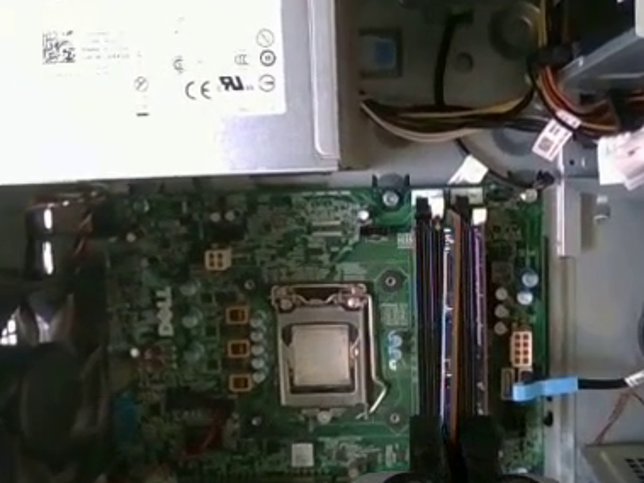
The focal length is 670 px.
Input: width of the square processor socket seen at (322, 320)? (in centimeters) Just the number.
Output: 4.9
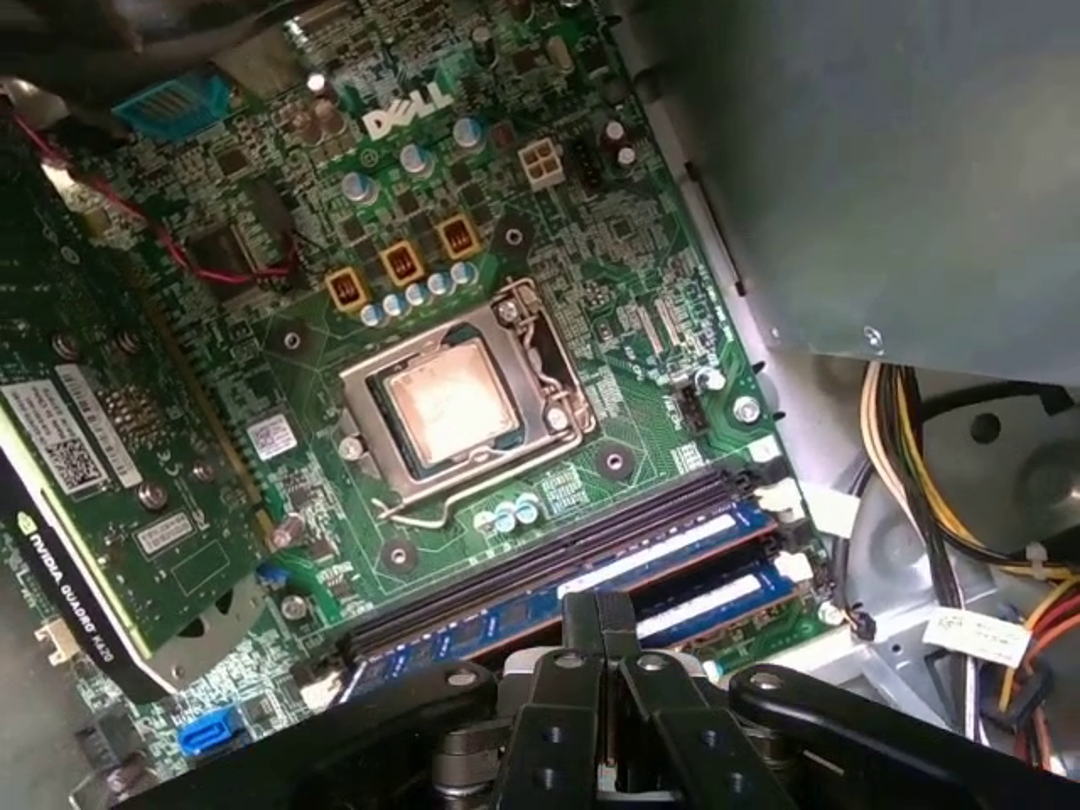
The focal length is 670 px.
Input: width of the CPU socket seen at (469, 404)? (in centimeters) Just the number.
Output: 6.9
